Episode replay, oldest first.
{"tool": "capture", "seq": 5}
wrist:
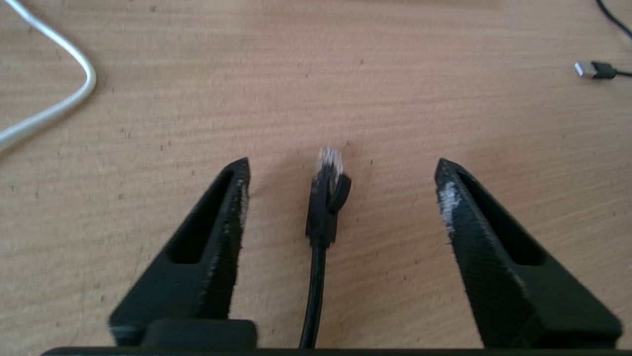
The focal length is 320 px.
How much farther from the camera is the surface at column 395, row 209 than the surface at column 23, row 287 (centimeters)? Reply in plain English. Looks like 5.9cm.
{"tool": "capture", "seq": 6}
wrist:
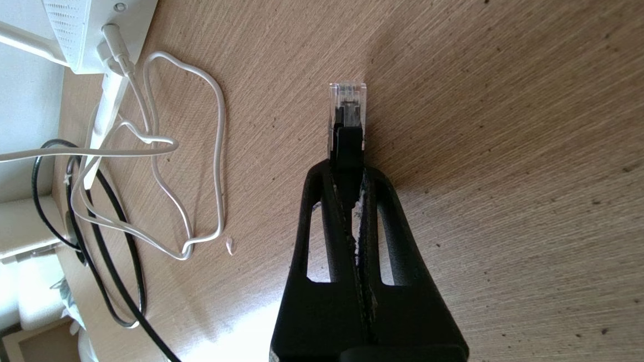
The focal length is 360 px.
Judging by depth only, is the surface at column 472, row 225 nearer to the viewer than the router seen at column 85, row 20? Yes
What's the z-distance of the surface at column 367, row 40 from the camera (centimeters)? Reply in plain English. Looks like 12.1cm.
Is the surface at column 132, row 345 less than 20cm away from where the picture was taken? No
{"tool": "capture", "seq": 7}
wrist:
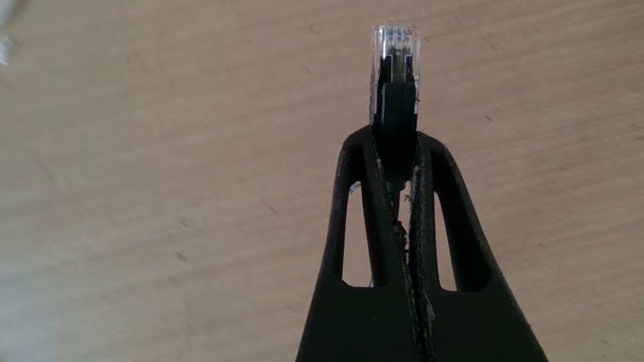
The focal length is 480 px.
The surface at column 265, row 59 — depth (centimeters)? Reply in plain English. 22.3cm or so.
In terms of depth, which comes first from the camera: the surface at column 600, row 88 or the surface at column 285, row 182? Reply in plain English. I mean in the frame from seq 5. the surface at column 285, row 182
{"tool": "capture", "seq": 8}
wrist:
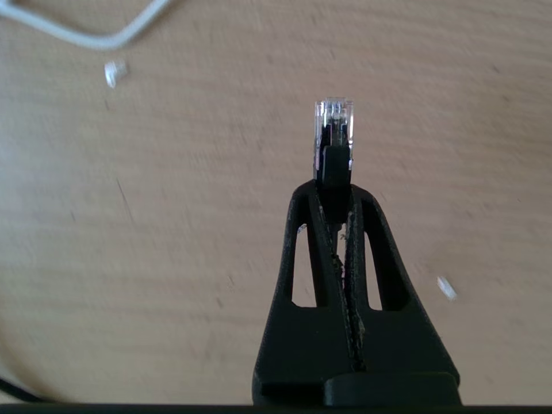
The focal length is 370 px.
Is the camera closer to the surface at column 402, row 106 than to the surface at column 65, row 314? Yes
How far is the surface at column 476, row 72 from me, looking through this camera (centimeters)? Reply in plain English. 17.1cm.
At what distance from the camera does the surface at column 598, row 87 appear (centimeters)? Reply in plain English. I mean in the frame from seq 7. It's about 21.0cm away.
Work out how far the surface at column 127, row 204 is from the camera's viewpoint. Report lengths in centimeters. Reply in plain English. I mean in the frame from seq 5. Approximately 12.9cm.
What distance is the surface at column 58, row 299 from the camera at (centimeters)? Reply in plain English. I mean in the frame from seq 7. Around 23.2cm.
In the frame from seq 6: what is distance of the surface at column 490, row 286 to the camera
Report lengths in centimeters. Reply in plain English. 11.1cm or so.
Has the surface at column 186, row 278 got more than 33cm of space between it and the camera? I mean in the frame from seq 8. No
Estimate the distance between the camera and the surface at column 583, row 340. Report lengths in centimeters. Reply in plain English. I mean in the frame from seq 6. The depth is 9.5cm.
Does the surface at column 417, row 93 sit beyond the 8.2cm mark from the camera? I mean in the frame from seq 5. Yes
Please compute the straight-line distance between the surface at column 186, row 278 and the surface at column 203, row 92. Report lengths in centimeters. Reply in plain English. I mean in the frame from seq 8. 9.5cm or so.
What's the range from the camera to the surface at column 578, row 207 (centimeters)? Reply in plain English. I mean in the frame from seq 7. It's about 20.9cm away.
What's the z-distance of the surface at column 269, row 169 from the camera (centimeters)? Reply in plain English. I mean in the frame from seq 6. Roughly 17.2cm.
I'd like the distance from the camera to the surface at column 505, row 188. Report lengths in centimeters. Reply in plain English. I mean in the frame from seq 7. Maybe 21.2cm.
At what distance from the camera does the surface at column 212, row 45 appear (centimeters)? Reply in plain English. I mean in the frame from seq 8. Roughly 17.1cm.
